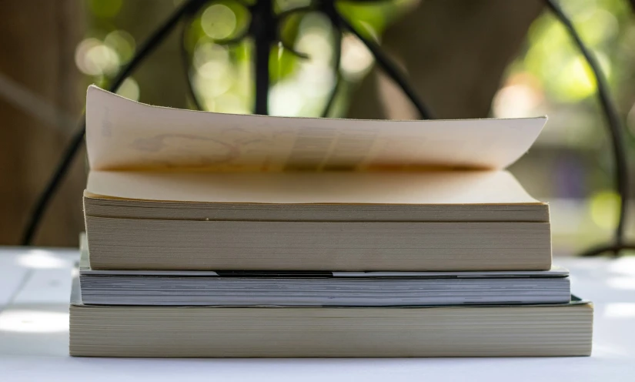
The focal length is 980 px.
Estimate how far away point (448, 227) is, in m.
0.373
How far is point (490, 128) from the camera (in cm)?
37.7
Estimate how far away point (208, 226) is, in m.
0.364
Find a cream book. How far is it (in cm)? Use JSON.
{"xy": [307, 190], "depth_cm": 39.2}
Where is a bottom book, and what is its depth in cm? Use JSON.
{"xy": [328, 330], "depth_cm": 37.4}
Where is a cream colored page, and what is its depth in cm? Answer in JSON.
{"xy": [292, 142], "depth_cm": 38.3}
